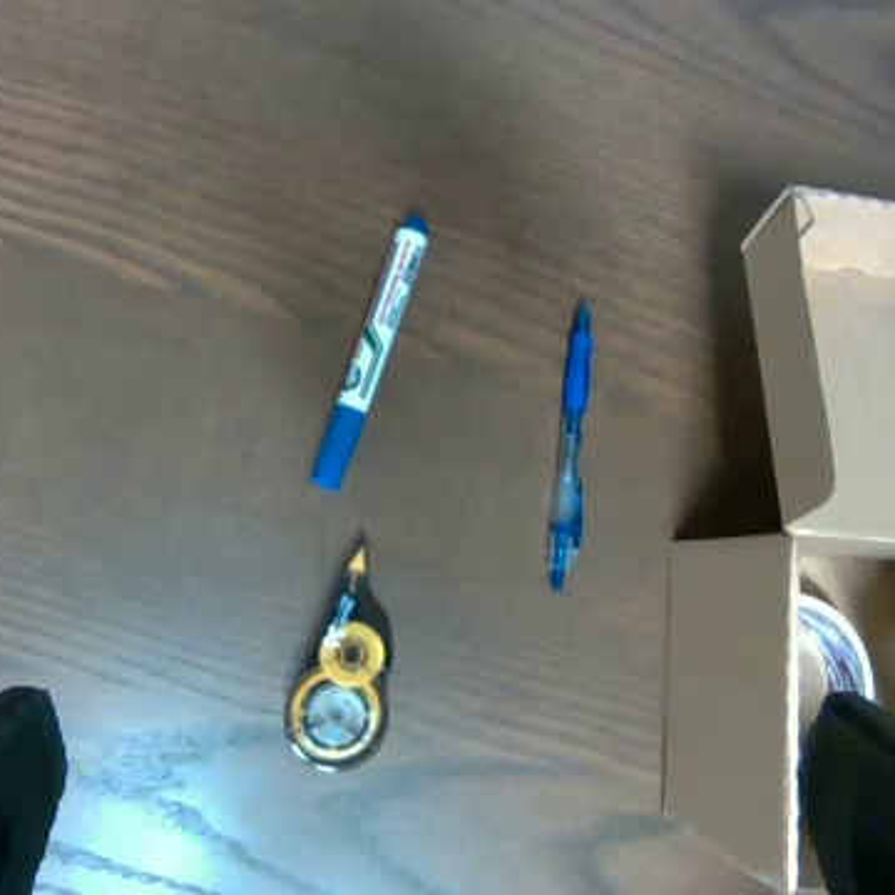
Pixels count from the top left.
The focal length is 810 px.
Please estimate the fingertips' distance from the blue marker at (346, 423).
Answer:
0.289 m
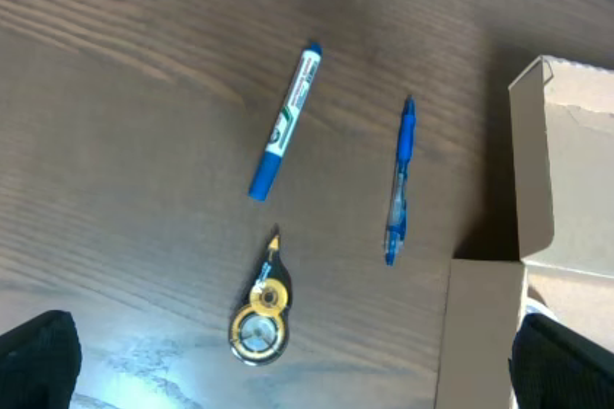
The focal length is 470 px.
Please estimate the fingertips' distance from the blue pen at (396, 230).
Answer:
0.313 m
